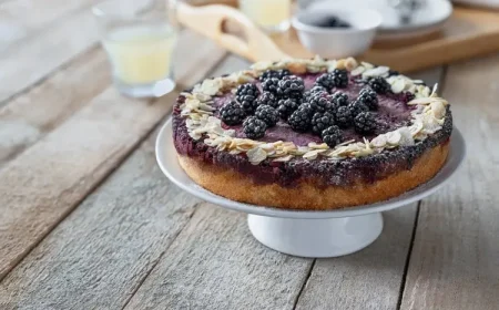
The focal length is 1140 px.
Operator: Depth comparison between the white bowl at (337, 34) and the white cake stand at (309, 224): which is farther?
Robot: The white bowl
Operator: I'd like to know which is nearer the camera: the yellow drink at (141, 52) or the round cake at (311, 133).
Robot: The round cake
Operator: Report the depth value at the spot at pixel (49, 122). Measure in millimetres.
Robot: 1316 mm
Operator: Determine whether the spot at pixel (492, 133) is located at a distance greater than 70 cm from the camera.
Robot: Yes
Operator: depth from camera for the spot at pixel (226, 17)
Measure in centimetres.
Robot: 147.1 cm
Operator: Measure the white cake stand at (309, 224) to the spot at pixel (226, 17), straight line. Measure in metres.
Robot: 0.516 m
